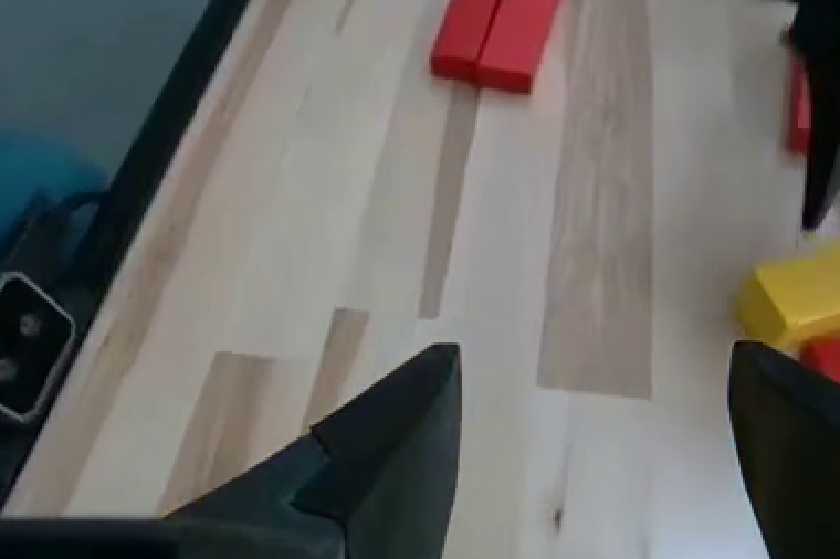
<question>To wedge a folded napkin into the gap between the red block at (x=522, y=27) and the yellow block at (x=821, y=294), which side of the yellow block at (x=821, y=294) should it go against, from the camera's view: right or left?</question>
<answer>left</answer>
<question>Which side of the yellow block at (x=821, y=294), left or right in the camera view, faces away from the red block at (x=522, y=27)?</question>
<answer>right</answer>
